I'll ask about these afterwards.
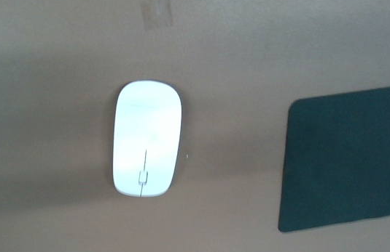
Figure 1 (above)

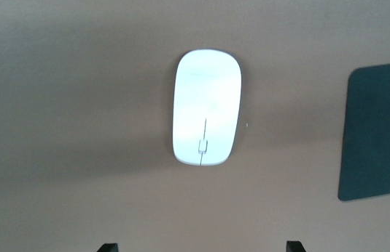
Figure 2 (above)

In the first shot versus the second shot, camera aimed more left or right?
right
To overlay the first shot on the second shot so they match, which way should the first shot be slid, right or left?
right
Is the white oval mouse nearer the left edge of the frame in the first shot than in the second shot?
yes
